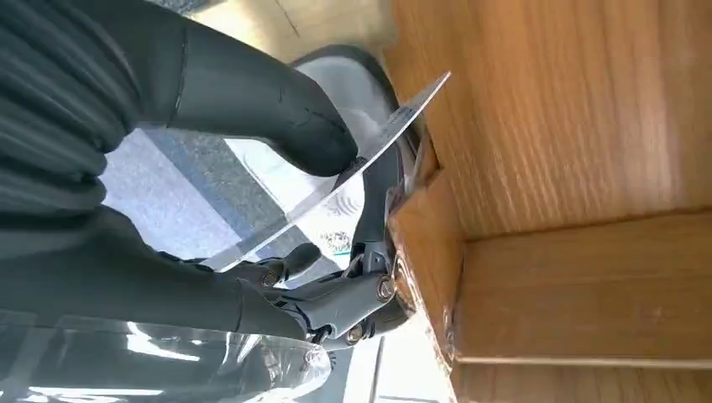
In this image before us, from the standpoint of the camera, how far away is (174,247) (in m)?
1.750

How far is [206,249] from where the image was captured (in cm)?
175.1
